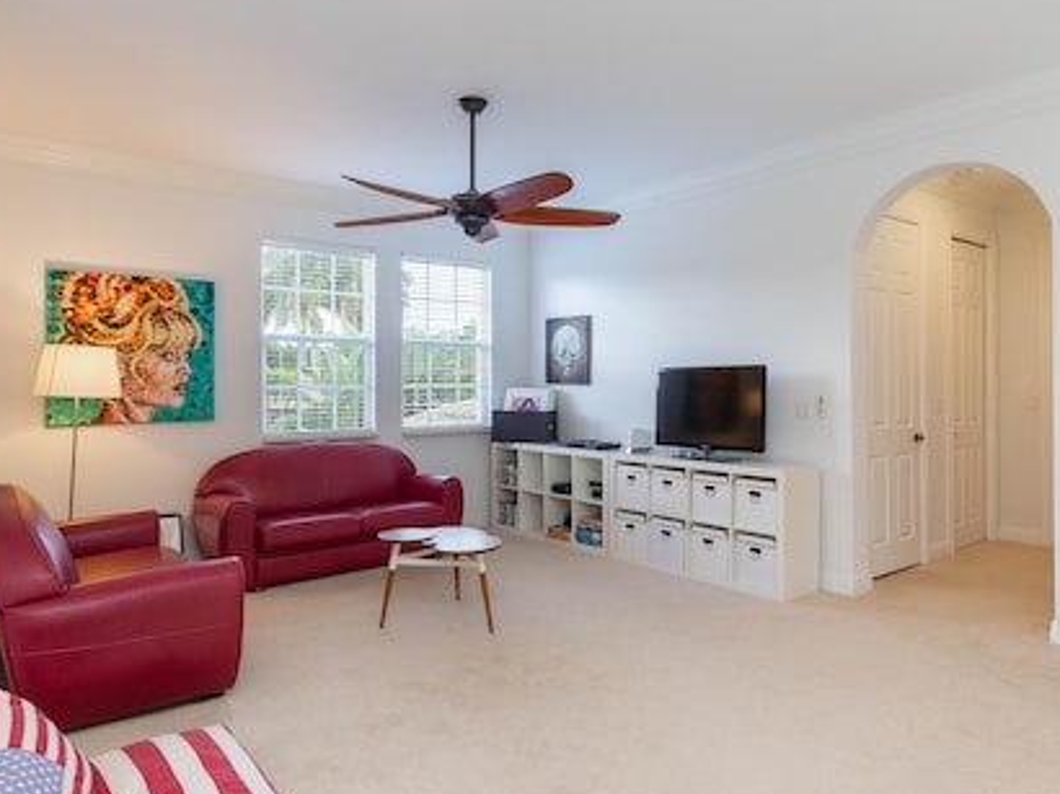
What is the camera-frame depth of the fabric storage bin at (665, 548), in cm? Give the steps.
Edge pixels: (667, 519), (667, 570)
Actual size across the line of sight ≈ 33.9 cm
Apparent size = 570 - 519 = 51 px
Focal length ≈ 780 px
Depth = focal length × actual size / apparent size = 780 × 33.9 / 51 = 518.5 cm
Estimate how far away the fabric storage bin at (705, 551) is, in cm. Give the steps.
Edge pixels: (708, 527), (708, 581)
Actual size across the line of sight ≈ 34.3 cm
Apparent size = 581 - 527 = 54 px
Depth = focal length × actual size / apparent size = 780 × 34.3 / 54 = 495.4 cm
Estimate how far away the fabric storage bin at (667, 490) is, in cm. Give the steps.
Edge pixels: (669, 468), (669, 518)
Actual size across the line of sight ≈ 32.9 cm
Apparent size = 518 - 468 = 50 px
Depth = focal length × actual size / apparent size = 780 × 32.9 / 50 = 513.2 cm
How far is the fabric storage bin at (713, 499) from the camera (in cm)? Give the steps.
Edge pixels: (711, 473), (711, 526)
Actual size across the line of sight ≈ 33.6 cm
Apparent size = 526 - 473 = 53 px
Depth = focal length × actual size / apparent size = 780 × 33.6 / 53 = 494.5 cm
